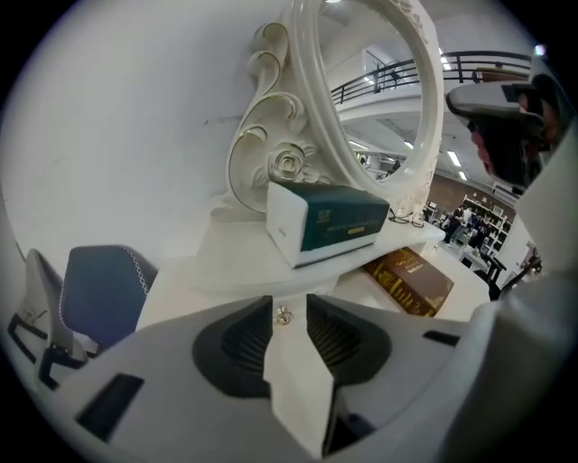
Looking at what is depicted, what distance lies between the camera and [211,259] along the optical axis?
151mm

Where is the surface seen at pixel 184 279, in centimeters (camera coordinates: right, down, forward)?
(-20.9, 9.8, 22.7)

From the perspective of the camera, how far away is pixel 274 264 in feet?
0.514

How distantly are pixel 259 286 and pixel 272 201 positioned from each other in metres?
0.108

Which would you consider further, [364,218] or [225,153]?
[225,153]

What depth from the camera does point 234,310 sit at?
2.83 inches

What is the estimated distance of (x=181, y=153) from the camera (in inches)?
7.49

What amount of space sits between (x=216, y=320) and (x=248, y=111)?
0.228 m

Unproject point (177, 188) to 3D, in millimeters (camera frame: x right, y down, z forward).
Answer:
(-214, -81, 213)

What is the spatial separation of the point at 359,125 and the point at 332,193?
4269 mm

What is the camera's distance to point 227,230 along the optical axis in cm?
21.6

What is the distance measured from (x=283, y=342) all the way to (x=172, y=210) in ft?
1.021

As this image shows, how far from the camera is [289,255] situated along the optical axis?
153 millimetres

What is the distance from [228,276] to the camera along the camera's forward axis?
0.436 ft

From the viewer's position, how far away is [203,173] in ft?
0.708

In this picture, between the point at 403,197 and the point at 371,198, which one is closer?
the point at 371,198

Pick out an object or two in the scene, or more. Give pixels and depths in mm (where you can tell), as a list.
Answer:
- raised shelf [222,263]: 148 mm
- small gold drawer knob [282,315]
- brown book [411,278]: 211 mm

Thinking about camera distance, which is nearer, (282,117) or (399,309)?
(282,117)
